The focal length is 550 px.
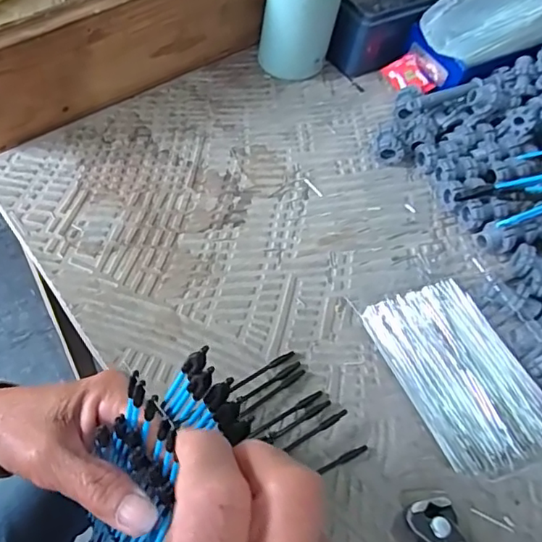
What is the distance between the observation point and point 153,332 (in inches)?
14.59

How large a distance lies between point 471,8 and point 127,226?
35.1 centimetres

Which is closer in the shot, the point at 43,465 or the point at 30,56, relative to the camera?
the point at 43,465

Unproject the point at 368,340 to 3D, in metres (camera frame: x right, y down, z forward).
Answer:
(0.062, 0.048, 0.395)

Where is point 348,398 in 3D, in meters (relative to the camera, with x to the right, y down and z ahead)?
(0.046, 0.083, 0.369)

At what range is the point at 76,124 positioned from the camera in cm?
46.9

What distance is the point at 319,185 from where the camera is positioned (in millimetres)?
474

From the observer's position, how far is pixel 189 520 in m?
0.144

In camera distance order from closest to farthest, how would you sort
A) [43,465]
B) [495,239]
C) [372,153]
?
1. [43,465]
2. [495,239]
3. [372,153]

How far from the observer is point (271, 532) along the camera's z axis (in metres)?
0.150

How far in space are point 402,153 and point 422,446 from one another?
0.249 metres

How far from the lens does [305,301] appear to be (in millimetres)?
406

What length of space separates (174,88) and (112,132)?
81 millimetres

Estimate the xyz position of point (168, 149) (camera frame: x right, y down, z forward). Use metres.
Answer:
(-0.093, -0.105, 0.472)

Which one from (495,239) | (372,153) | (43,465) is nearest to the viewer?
(43,465)

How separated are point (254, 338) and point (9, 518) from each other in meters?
0.283

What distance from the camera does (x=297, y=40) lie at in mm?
520

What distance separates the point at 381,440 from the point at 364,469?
0.023 m

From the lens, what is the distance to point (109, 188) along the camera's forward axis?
0.438m

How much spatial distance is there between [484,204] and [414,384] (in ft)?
0.523

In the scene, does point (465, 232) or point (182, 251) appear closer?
point (182, 251)

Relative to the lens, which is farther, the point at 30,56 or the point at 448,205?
the point at 448,205

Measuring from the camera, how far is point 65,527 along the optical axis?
51.3 cm
